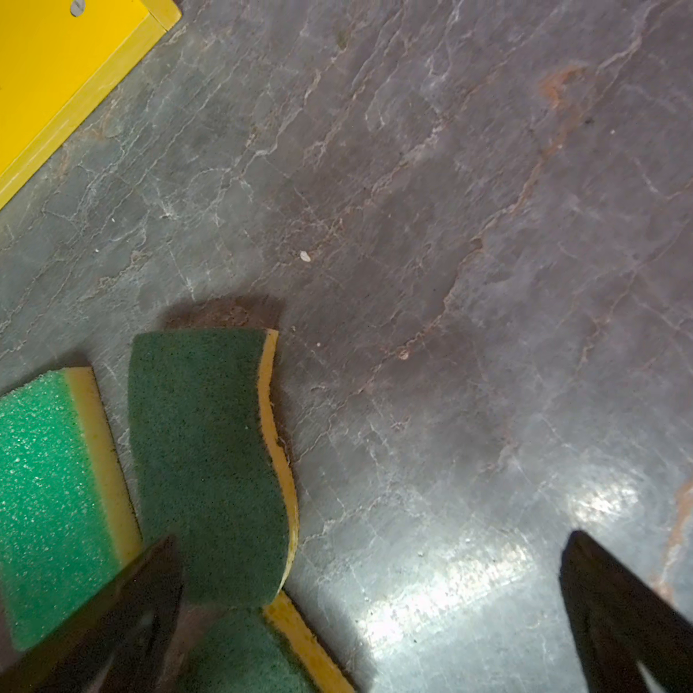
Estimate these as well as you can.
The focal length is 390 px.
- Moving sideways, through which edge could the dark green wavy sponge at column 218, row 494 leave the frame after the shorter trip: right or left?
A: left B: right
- A: left
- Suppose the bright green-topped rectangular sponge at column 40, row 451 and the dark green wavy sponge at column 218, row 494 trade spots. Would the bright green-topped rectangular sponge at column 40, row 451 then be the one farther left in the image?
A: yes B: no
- B: no
